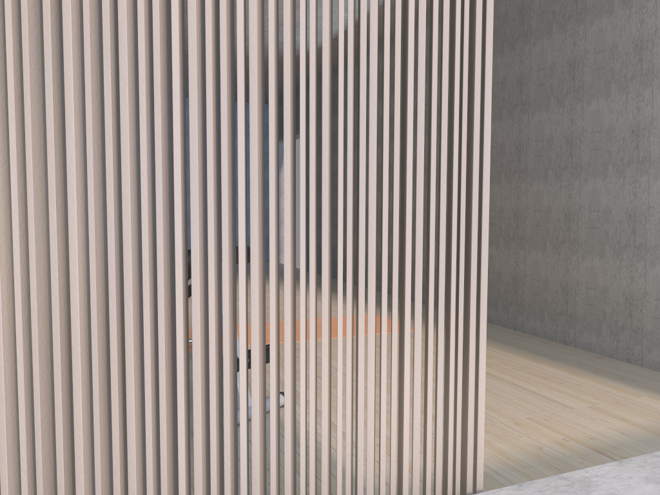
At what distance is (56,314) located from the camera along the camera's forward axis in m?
0.98

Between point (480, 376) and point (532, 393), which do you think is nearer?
point (480, 376)

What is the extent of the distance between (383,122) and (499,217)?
351 centimetres

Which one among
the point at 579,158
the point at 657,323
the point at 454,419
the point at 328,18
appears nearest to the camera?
the point at 328,18

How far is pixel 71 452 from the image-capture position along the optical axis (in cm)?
103

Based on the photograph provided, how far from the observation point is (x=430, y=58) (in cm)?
127

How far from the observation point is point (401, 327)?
1.29 m

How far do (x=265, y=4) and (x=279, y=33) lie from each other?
864mm

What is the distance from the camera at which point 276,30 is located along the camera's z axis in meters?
1.13

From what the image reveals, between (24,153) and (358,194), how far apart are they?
2.06 feet

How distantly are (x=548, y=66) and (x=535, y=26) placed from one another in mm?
344

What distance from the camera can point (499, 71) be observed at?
14.6ft

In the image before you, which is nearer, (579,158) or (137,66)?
(137,66)

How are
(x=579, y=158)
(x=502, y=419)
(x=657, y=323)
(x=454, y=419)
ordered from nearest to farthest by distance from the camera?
(x=454, y=419) → (x=502, y=419) → (x=657, y=323) → (x=579, y=158)

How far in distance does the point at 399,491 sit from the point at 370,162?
0.75 m

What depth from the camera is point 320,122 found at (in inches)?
311

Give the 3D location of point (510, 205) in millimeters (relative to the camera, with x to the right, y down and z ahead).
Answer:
(1385, -323, 4380)

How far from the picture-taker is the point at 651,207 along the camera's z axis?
3288mm

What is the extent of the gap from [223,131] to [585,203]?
323 centimetres

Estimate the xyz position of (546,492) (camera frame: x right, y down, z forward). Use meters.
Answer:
(0.51, 0.58, 1.35)

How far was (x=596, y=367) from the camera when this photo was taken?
337 cm

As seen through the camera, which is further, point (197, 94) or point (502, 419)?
point (502, 419)

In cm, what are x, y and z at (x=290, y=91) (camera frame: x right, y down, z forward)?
(-8, -31, 112)
